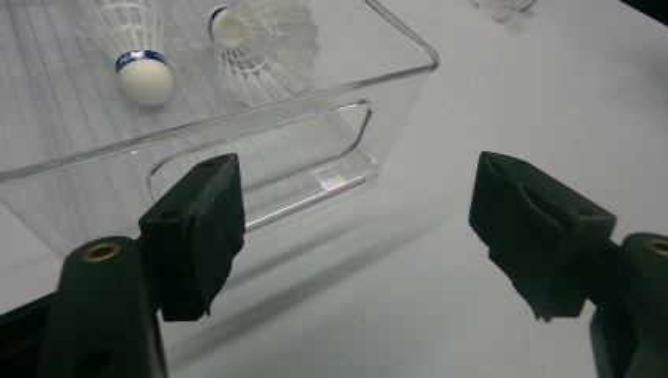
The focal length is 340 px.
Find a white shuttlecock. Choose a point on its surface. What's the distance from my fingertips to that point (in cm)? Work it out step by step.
Where the fingertips would meet: at (349, 174), depth ~ 10.8 cm
White shuttlecock: at (263, 30), depth ~ 22.1 cm
Forward = object depth - fingertip depth = 22.1 - 10.8 = 11.3 cm
Right of the fingertips ~ -5.0 cm
Down from the fingertips ~ -9.8 cm
Total distance = sqrt(forward**2 + right**2 + down**2) = sqrt(11.3**2 + (-5.0)**2 + (-9.8)**2) = 15.8 cm
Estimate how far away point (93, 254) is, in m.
0.070
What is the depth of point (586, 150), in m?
0.264
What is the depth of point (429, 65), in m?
0.140
